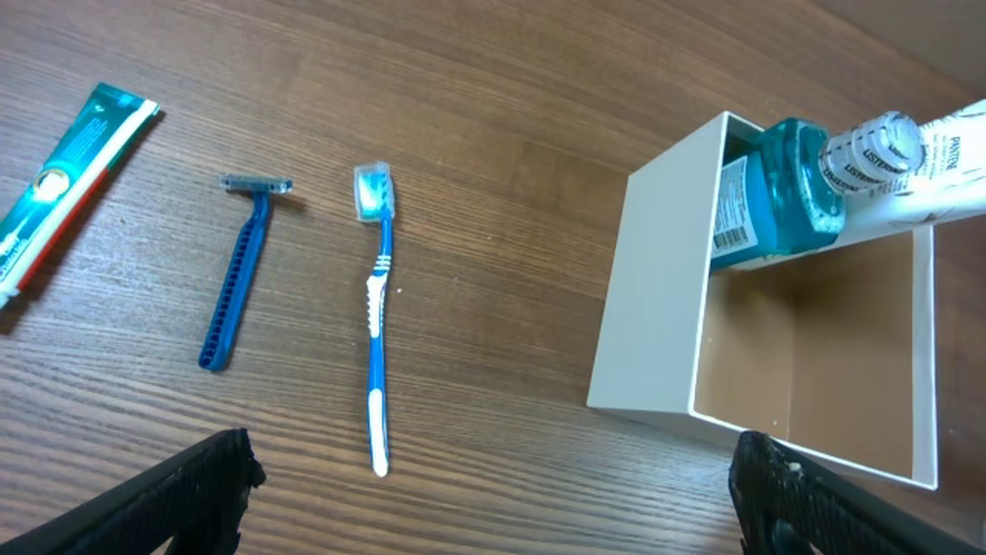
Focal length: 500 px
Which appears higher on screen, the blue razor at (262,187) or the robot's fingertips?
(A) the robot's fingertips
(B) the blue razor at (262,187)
B
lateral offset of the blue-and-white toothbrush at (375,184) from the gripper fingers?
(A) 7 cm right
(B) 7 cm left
B
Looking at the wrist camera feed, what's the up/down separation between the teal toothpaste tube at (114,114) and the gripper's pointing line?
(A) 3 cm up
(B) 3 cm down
A
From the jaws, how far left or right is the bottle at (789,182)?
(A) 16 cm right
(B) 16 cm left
A
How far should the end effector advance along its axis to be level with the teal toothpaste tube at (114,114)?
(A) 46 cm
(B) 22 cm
B
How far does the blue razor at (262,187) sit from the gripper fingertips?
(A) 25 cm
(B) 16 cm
A
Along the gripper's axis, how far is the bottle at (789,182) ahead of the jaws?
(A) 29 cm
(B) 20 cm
B
